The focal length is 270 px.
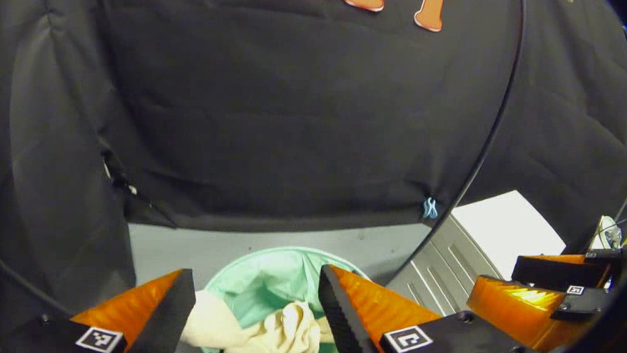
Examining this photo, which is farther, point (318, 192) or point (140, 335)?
point (318, 192)

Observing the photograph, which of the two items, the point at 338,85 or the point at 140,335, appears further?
the point at 338,85

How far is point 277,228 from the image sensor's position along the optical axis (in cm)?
113.8

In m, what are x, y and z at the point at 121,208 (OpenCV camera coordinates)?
(-0.718, 0.158, 0.823)

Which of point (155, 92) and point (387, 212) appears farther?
point (387, 212)

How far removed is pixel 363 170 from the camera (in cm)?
98.7

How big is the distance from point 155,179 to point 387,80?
0.89 metres

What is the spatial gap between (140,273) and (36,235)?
0.50 m

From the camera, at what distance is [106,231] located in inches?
26.38

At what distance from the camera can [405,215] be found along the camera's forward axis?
1326mm

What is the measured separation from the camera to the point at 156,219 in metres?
0.98

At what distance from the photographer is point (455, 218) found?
67.0 centimetres

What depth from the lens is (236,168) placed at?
2.880ft

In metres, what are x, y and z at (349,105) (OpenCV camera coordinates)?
(0.118, -0.242, 0.794)

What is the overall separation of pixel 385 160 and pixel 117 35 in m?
1.00

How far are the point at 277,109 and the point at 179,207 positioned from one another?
623 millimetres

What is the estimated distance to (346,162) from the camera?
3.128 ft
